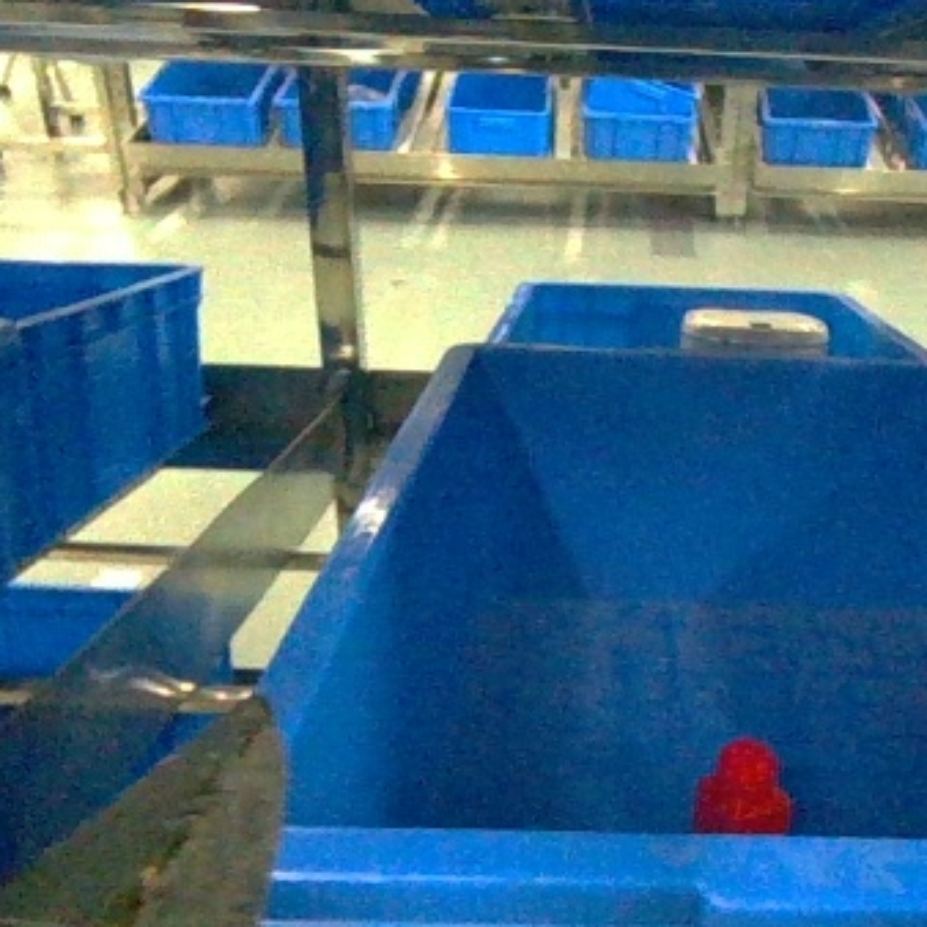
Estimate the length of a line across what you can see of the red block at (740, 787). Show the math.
Physical span ≈ 3.7 cm
Endpoints: (697, 787), (783, 787)
Span in pixels = 783 − 697 = 86 px
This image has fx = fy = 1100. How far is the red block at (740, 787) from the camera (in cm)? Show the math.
Distance = focal length × physical span ÷ span in pixels = 1100 × 3.7 ÷ 86 = 47.3 cm
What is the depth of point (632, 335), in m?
1.119
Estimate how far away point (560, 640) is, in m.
0.680
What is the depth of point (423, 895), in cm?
23.5
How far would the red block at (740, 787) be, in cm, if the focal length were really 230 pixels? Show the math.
Distance = focal length × physical span ÷ span in pixels = 230 × 3.7 ÷ 86 = 9.9 cm
